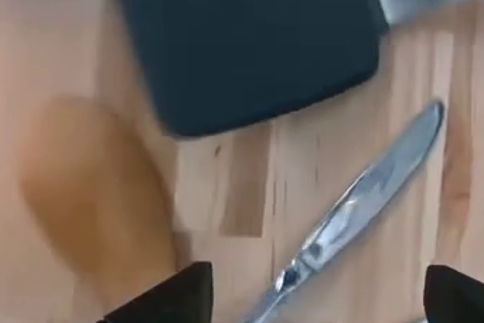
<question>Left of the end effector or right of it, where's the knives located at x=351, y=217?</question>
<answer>Right</answer>
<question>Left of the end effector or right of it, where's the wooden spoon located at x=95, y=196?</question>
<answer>Left</answer>
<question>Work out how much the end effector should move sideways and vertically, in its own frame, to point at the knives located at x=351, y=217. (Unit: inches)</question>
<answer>Right 1.1 inches, down 1.2 inches</answer>
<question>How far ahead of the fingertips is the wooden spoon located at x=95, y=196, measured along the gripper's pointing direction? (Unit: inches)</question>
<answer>Approx. 5.0 inches</answer>
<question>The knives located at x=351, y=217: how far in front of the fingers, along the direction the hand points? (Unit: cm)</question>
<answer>Approx. 13.4 centimetres</answer>
